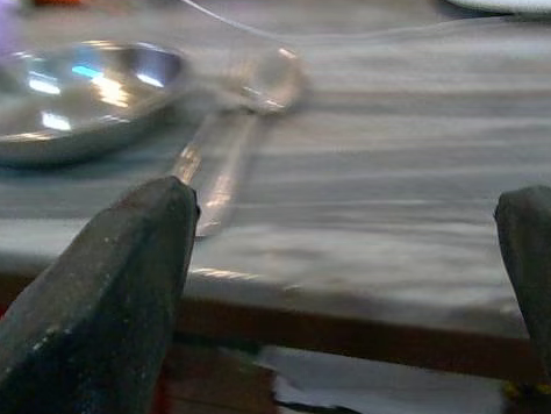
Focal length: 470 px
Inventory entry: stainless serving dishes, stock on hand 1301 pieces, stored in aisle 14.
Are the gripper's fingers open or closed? The gripper's fingers are open.
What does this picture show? A blurry view between two dark gripper fingers shows a shiny metal dish and spoon-like metal cutlery on a grey streaked surface.
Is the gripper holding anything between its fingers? No, there is nothing held between the fingers.
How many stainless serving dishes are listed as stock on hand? 1301 pieces
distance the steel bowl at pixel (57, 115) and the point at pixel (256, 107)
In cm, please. About 13.8 cm.
